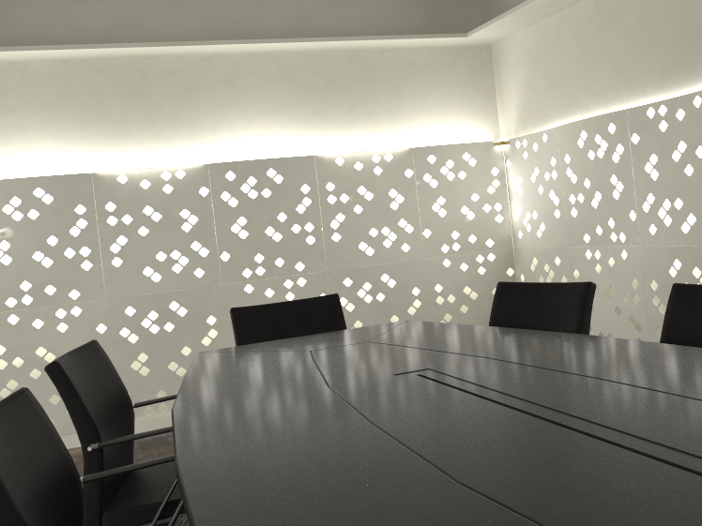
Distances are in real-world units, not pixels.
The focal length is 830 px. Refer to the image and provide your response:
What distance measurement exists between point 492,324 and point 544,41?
7.61 feet

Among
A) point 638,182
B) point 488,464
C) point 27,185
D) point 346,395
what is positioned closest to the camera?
point 488,464

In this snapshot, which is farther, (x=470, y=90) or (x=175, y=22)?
(x=470, y=90)

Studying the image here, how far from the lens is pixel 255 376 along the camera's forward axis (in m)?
2.12

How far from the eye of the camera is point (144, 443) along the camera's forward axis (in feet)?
14.1

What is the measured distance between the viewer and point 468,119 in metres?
5.09

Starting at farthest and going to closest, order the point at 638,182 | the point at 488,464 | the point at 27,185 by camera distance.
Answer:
the point at 27,185 → the point at 638,182 → the point at 488,464

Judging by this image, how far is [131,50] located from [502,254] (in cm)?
242

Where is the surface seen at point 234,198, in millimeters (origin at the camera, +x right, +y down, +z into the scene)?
(-651, -361, 4636)

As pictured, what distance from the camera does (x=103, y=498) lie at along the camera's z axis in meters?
2.11

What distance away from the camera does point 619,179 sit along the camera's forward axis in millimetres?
3997

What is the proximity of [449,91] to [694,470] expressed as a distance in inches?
165

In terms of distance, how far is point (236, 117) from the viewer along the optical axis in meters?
4.64

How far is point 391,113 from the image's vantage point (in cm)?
493

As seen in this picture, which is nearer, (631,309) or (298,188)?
(631,309)

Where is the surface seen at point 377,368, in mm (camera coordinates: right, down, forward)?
(66, 257, 2047)

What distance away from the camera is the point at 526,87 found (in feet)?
15.8

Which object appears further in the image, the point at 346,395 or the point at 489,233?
the point at 489,233

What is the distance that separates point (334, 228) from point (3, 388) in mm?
1949

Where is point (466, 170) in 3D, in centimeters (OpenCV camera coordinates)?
(69, -55, 493)

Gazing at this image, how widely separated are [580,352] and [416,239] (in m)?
2.90

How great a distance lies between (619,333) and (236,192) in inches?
83.4

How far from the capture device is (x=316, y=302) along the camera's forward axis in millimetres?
3117
